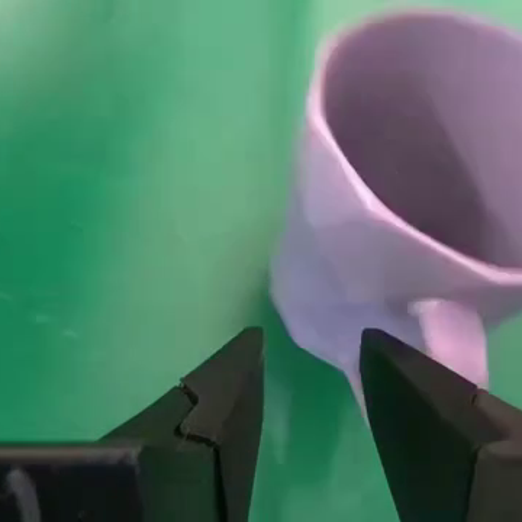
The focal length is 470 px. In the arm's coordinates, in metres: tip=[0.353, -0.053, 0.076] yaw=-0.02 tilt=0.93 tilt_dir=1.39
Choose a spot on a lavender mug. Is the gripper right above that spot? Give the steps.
Lavender mug: at (473, 208)
Going straight down, the gripper lands at: (254, 430)
Gap right in the image ≈ 0.068 m
Gap up in the image ≈ 0.066 m
Image right, in the arm's axes = (cos(yaw), sin(yaw)) = (cos(-0.02), sin(-0.02)) = (1.000, -0.020)
Image up, in the arm's axes = (-sin(yaw), cos(yaw)) = (0.020, 1.000)
Move = gap right · image right + gap up · image up = 0.068 · (1.000, -0.020) + 0.066 · (0.020, 1.000) = (0.069, 0.065) m
Target = tip + move = (0.353, -0.053) + (0.069, 0.065) = (0.422, 0.012) m
Distance to move = √(0.069² + 0.065²) = 0.095 m
Lined up (within 0.02 m)? 0.095 ≥ 0.02, so no
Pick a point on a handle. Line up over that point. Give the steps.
Handle: at (450, 321)
Going straight down, the gripper lands at: (254, 430)
Gap right in the image ≈ 0.028 m
Gap up in the image ≈ 0.004 m
Image right, in the arm's axes = (cos(yaw), sin(yaw)) = (cos(-0.02), sin(-0.02)) = (1.000, -0.020)
Image up, in the arm's axes = (-sin(yaw), cos(yaw)) = (0.020, 1.000)
Move = gap right · image right + gap up · image up = 0.028 · (1.000, -0.020) + 0.004 · (0.020, 1.000) = (0.028, 0.003) m
Target = tip + move = (0.353, -0.053) + (0.028, 0.003) = (0.381, -0.050) m
Distance to move = √(0.028² + 0.003²) = 0.028 m
Already lined up (within 0.02 m)? 0.028 ≥ 0.02, so no
